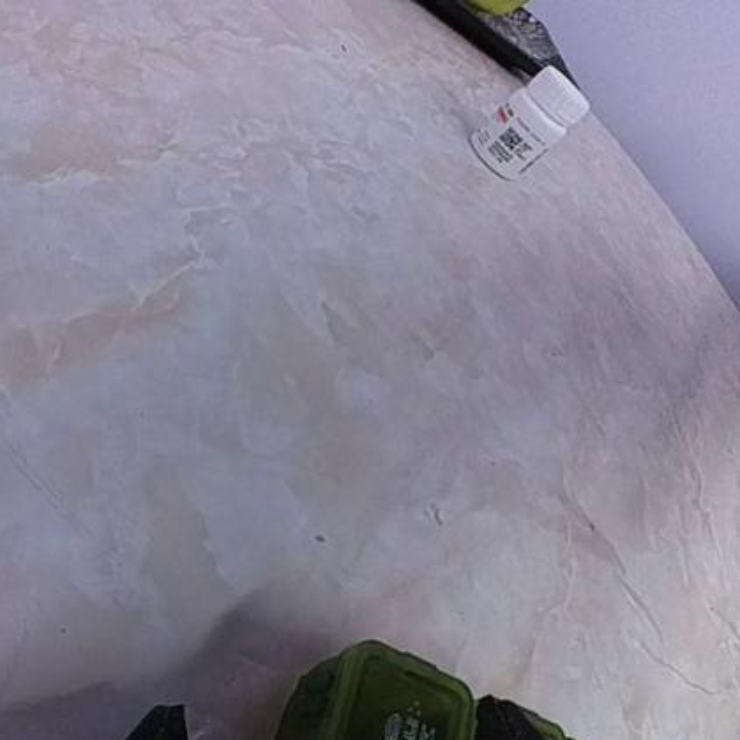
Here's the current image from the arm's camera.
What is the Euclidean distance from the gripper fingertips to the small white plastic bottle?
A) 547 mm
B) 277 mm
B
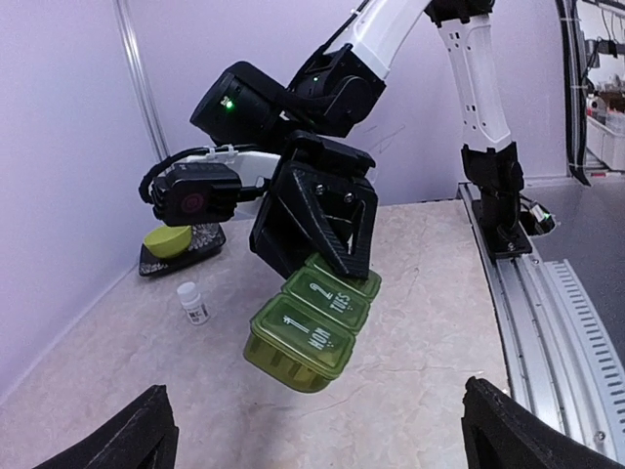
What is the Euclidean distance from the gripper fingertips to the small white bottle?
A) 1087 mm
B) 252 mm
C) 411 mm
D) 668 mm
C
